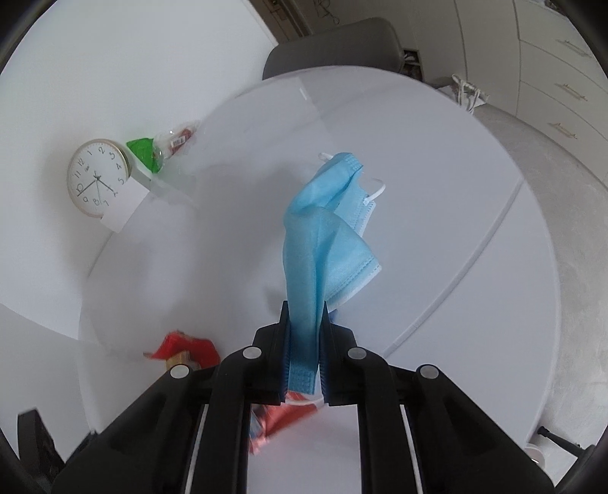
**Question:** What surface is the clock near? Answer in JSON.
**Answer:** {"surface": "white tabletop"}

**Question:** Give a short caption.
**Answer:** Gripper holding a blue face mask

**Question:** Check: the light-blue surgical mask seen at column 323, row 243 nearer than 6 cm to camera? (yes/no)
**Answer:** no

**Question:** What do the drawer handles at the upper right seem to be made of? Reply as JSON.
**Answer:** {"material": "metal"}

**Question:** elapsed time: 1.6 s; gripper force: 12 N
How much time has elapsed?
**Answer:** 1.6 s

